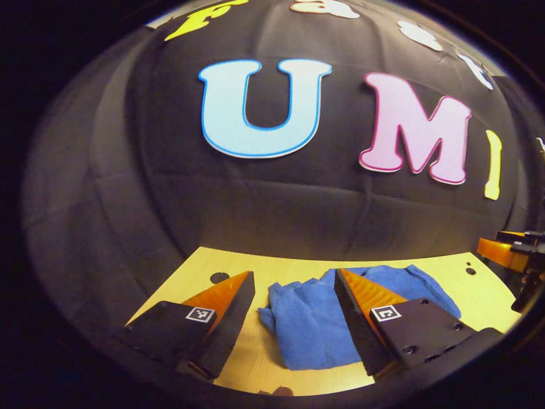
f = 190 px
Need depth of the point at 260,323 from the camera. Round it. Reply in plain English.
About 28 cm from the camera.

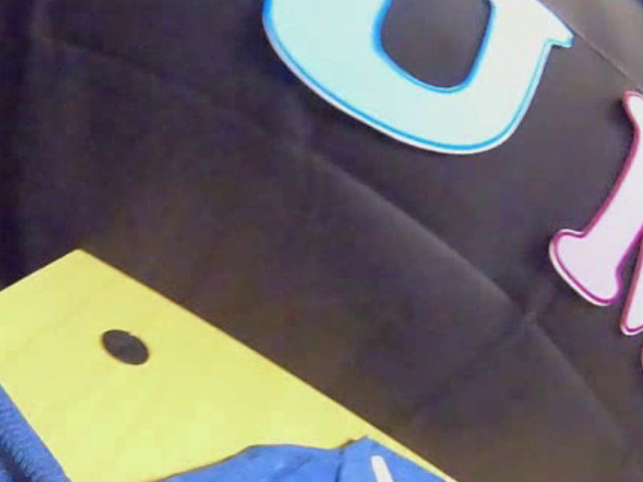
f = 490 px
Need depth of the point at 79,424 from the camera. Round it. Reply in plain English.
About 30 cm from the camera.

